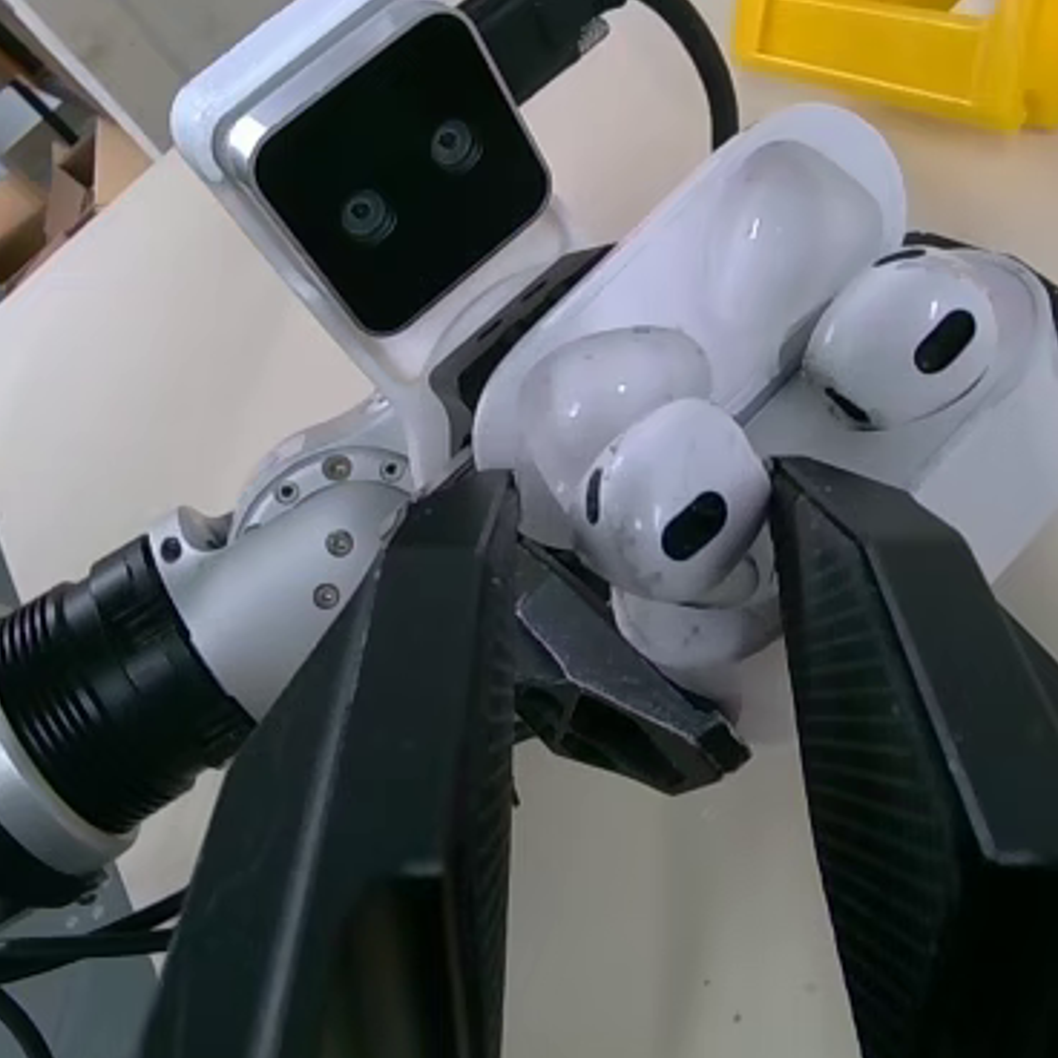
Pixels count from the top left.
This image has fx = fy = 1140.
Let's figure out how wide the earbud @ (907,340) is. Use centimeters. Number only. -> 1.8
how far away is the earbud @ (907,340) from the camera in this shot
Use centimeters. Number only. -> 10.6
